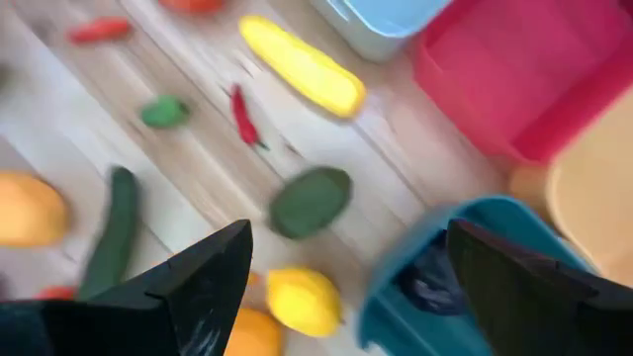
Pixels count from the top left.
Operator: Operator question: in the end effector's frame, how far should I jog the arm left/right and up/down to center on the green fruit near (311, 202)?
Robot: left by 0.018 metres, then down by 0.049 metres
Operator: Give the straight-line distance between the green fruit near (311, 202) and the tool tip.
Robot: approximately 0.143 metres
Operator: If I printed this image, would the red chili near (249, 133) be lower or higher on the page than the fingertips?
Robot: higher
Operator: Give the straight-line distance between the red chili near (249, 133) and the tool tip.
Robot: approximately 0.193 metres
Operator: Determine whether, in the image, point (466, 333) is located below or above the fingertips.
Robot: below
